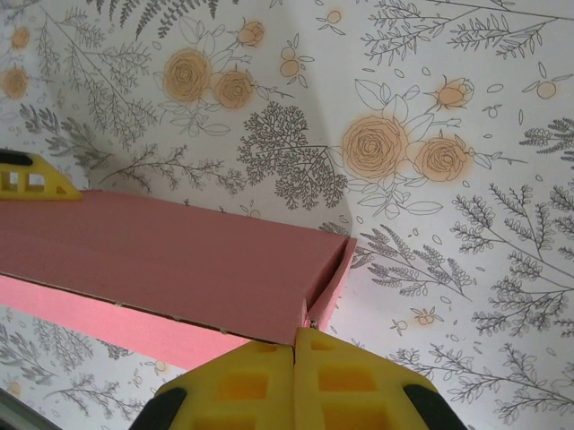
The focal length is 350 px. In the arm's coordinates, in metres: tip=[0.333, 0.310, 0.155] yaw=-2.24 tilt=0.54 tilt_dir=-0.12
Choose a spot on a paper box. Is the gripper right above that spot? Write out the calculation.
Paper box: pixel (152, 277)
Spot straight below the gripper: (356, 272)
Gap right in the image ≈ -0.046 m
Gap up in the image ≈ 0.017 m
Image right, in the arm's axes = (cos(yaw), sin(yaw)) = (cos(-2.24), sin(-2.24)) = (-0.620, -0.784)
Image up, in the arm's axes = (-sin(yaw), cos(yaw)) = (0.784, -0.620)
Move = gap right × image right + gap up × image up = -0.046 × (-0.620, -0.784) + 0.017 × (0.784, -0.620) = (0.042, 0.026) m
Target = tip + move = (0.333, 0.310) + (0.042, 0.026) = (0.375, 0.336) m
Distance to move = √(0.042² + 0.026²) = 0.049 m
Lined up (within 0.02 m)? 0.049 ≥ 0.02, so no
